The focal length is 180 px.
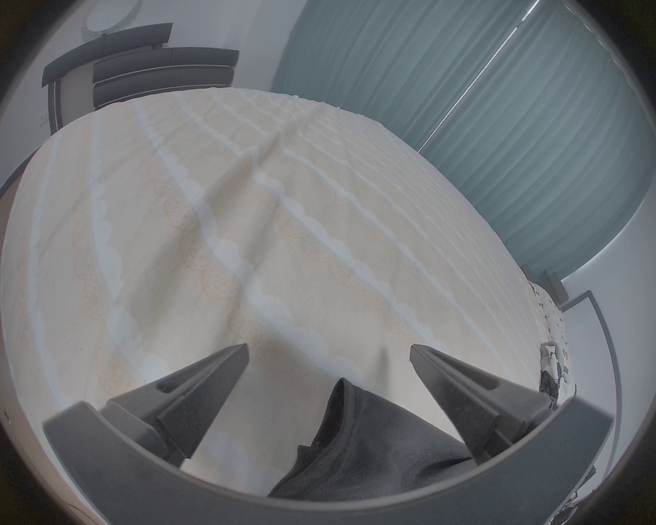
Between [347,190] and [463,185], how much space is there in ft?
4.570

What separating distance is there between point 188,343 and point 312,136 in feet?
1.162

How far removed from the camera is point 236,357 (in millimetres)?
75

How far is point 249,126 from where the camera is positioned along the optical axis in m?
0.225

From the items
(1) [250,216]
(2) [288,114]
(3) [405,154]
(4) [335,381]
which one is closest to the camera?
(4) [335,381]

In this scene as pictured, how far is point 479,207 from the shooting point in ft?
3.498

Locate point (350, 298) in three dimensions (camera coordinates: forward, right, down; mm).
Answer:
(133, 18, 27)

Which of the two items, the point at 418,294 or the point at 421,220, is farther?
the point at 421,220

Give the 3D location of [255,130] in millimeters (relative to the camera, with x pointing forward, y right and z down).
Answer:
(223, -112, -205)

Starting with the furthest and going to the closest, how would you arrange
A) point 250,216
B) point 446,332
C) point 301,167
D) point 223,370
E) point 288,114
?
point 288,114 → point 301,167 → point 446,332 → point 250,216 → point 223,370

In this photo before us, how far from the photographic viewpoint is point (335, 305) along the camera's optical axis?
0.125 meters

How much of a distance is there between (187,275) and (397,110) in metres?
1.584

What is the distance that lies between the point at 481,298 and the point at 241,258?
0.358 m

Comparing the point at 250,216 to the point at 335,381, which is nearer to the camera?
the point at 335,381

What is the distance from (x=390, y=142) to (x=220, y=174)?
28.67 inches

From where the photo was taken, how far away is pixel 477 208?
1.075m

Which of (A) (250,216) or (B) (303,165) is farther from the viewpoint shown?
(B) (303,165)

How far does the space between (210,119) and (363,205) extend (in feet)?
0.905

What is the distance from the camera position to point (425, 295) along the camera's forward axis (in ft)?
0.578

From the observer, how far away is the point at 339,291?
132mm

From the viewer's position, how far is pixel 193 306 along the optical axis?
0.270 ft

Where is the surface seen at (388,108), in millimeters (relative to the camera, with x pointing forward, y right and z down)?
(1030, 464, -1170)

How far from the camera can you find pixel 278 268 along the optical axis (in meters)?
0.121
